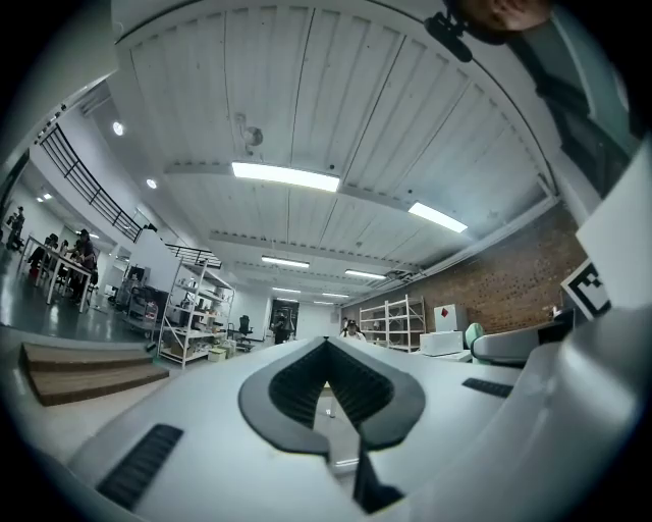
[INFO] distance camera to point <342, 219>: 2.80 m.
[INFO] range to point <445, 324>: 2.65 m.
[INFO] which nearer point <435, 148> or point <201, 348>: Point <435, 148>.
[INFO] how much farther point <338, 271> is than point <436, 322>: 2.45 m.
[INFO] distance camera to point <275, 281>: 6.10 m.
